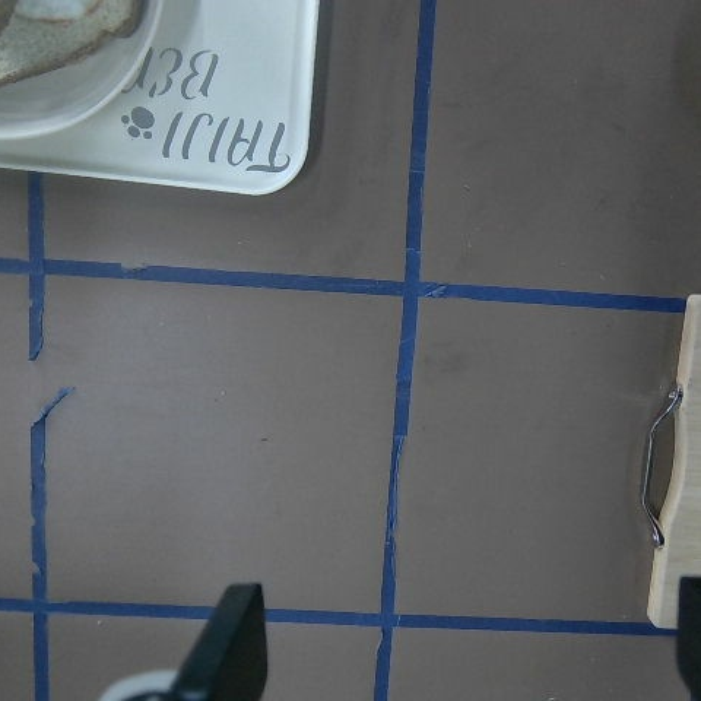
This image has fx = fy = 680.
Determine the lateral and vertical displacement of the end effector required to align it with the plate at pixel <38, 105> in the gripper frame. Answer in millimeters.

Move 252 millimeters left and 182 millimeters up.

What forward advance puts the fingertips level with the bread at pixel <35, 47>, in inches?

Approximately 11 inches.

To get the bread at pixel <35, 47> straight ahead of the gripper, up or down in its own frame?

You'd move up.

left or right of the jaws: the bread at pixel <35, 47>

Left, as far as I can tell.

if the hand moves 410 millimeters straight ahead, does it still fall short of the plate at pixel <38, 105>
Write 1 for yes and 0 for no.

0

